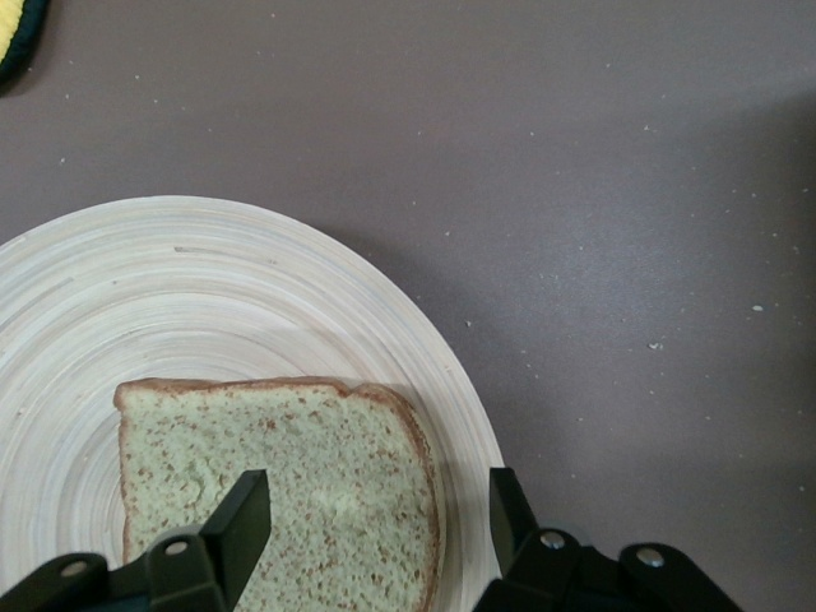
Would panning the wrist camera slightly right bring the plate seen at column 171, row 286 nearer the image centre?
No
If the plate seen at column 171, row 286 is the target, which direction of camera turn would worsen the aim, right or left?
Right
